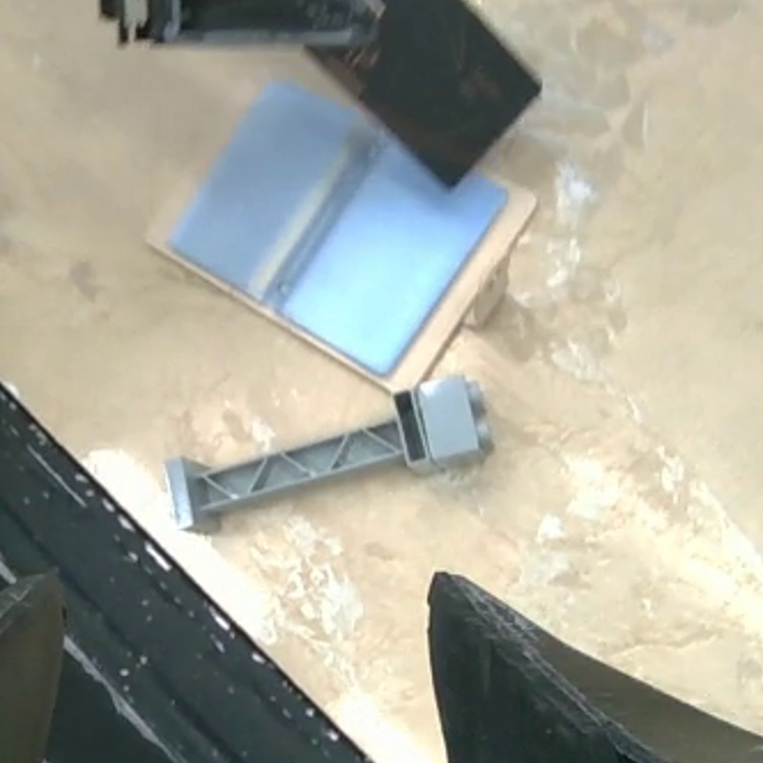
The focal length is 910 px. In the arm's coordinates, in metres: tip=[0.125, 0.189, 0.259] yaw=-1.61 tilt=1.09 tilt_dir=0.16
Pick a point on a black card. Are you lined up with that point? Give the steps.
Black card: pixel (446, 88)
Where the gripper would land if lowered vertically: (460, 626)
Offset right in the image ≈ 0.013 m
Offset up in the image ≈ 0.207 m
Image right, in the arm's axes = (cos(yaw), sin(yaw)) = (cos(-1.61), sin(-1.61)) = (-0.039, -0.999)
Image up, in the arm's axes = (-sin(yaw), cos(yaw)) = (0.999, -0.039)
Move = offset right × image right + offset up × image up = 0.013 × (-0.039, -0.999) + 0.207 × (0.999, -0.039) = (0.206, -0.021) m
Goal = tip + move = (0.125, 0.189) + (0.206, -0.021) = (0.331, 0.168) m
Distance to move = √(0.206² + (-0.021)²) = 0.207 m
Lined up (within 0.02 m)? 0.207 ≥ 0.02, so no
